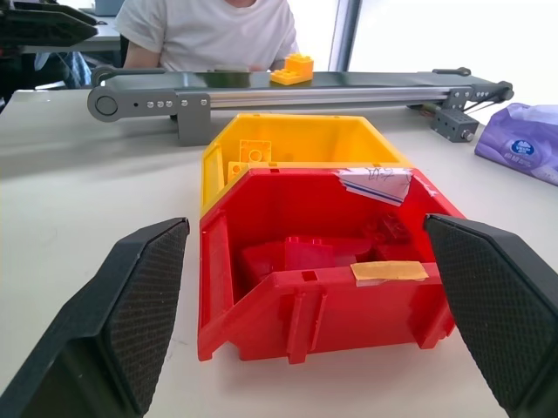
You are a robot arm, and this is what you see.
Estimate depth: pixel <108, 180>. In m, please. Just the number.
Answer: 0.371
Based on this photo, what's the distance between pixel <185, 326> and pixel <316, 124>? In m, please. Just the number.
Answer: 0.240
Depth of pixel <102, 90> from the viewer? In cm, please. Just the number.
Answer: 38.5
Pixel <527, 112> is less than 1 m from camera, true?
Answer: Yes
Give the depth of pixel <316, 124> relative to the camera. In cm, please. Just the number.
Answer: 36.1
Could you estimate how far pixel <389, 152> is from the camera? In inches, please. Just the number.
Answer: 12.4
